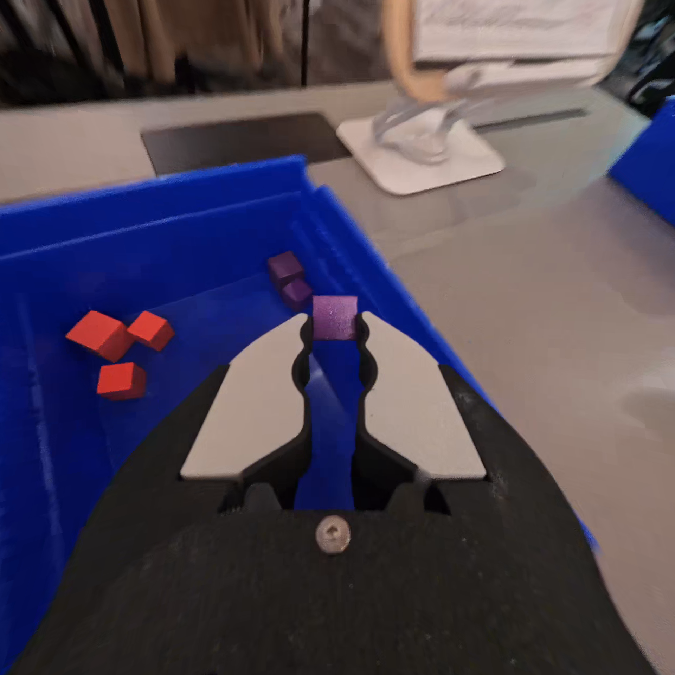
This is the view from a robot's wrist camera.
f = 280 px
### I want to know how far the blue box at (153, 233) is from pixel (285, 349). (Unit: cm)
16.6 cm

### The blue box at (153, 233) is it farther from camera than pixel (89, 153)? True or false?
false

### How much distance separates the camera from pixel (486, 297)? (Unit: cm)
31.1 cm

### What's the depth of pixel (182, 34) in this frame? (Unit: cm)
114.4 cm

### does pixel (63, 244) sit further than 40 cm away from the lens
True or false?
false

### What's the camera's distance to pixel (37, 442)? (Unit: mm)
146 mm

